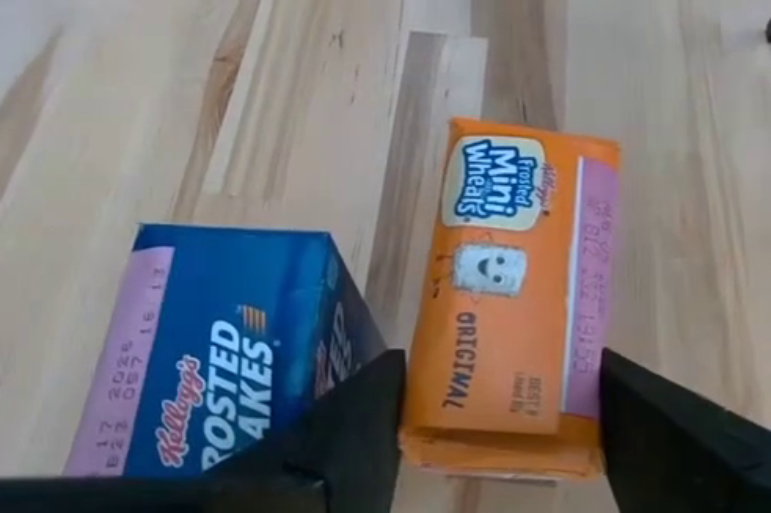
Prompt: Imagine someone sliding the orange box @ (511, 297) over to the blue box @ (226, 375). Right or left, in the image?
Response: left

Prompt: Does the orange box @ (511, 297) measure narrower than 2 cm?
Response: no

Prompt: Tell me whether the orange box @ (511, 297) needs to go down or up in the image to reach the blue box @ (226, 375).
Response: down

